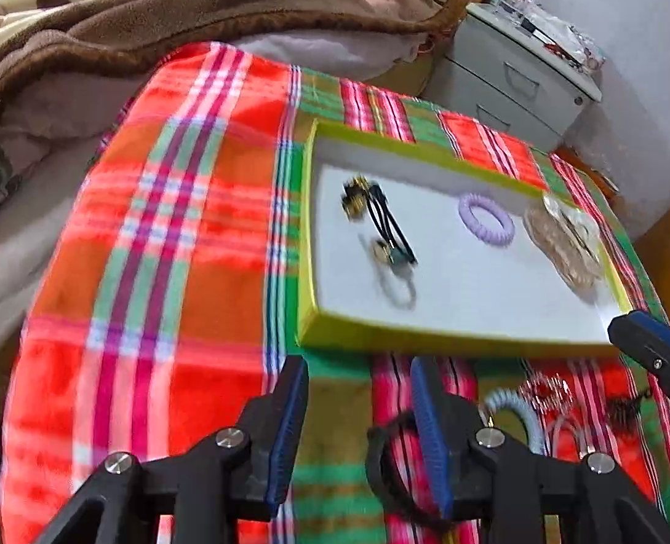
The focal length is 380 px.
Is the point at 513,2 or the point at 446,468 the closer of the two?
the point at 446,468

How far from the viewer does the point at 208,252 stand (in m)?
0.192

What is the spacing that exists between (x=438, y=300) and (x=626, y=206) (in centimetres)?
142.5

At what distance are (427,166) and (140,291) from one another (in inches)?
8.50

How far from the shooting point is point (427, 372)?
10.8 cm

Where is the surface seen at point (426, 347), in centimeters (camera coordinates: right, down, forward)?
(4.6, 3.8, 18.5)

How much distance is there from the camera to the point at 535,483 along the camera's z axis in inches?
2.34

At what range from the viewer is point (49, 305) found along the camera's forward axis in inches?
5.67

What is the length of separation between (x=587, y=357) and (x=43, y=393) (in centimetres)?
33.5

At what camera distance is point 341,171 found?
26.4 centimetres

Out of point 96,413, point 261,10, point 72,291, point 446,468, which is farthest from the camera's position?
point 261,10

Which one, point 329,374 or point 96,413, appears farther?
point 329,374

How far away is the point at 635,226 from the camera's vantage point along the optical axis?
1157 millimetres

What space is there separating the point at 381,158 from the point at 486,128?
0.668 feet

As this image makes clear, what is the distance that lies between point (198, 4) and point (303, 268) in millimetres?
402

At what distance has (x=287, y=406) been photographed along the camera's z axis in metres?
0.093

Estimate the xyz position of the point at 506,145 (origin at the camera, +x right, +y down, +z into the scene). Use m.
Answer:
(0.197, -0.147, 0.389)

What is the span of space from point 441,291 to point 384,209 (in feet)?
0.201

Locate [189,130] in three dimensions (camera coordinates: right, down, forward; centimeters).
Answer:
(-10.1, -9.6, 23.3)

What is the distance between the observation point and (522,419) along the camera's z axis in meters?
0.194

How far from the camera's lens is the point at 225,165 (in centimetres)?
23.1

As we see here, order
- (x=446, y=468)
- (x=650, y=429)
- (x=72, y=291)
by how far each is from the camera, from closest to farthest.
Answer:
1. (x=446, y=468)
2. (x=72, y=291)
3. (x=650, y=429)

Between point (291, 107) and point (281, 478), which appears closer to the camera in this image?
point (281, 478)
